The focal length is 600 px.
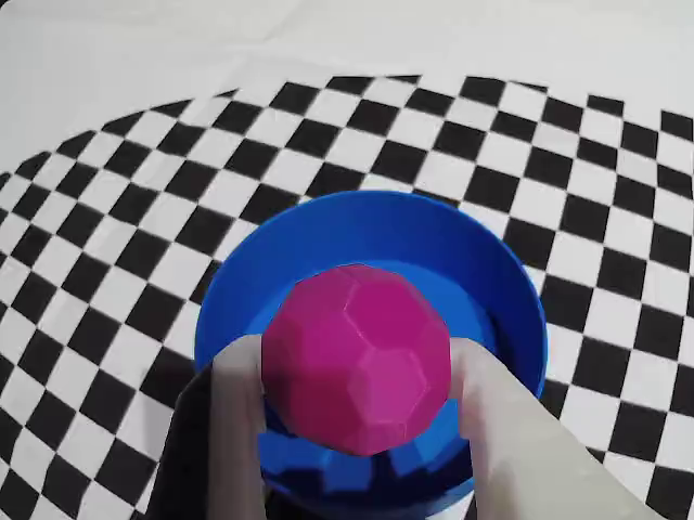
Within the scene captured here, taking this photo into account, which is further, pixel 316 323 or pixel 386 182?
pixel 386 182

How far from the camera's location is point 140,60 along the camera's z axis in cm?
30.1

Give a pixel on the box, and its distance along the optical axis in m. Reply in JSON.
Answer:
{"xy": [380, 233], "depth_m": 0.212}

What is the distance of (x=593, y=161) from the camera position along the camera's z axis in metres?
0.25

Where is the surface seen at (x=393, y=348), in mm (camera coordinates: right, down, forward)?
(1, 16, 101)

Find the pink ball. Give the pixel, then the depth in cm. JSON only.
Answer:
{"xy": [358, 358], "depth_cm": 10.0}

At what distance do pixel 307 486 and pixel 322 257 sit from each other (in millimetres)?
83

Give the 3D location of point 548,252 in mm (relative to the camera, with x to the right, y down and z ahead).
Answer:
(61, -1, 225)

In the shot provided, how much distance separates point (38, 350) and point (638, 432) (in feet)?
0.77

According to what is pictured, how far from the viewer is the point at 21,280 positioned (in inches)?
8.68

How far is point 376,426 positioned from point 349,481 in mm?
92

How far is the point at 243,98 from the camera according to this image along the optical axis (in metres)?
0.28

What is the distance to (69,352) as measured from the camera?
0.20m

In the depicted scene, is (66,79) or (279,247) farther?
(66,79)

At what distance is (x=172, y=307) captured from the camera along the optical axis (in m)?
0.21

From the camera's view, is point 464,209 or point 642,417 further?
point 464,209

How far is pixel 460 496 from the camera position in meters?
0.15

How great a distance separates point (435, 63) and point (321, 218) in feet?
0.43

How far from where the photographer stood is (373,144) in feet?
0.84
